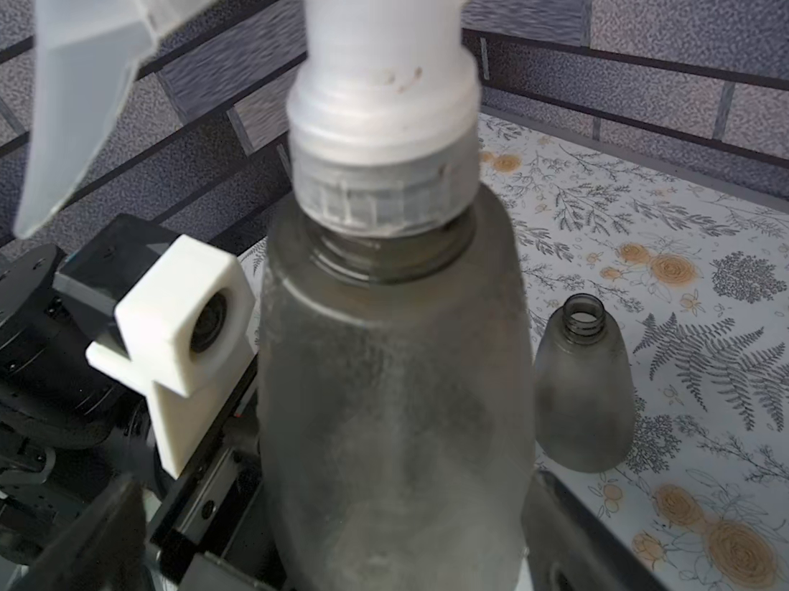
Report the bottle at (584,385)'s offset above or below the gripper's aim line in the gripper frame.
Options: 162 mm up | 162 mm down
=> 162 mm down
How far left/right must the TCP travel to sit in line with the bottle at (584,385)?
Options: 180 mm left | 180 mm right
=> 180 mm right
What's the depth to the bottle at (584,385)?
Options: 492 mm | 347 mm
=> 347 mm
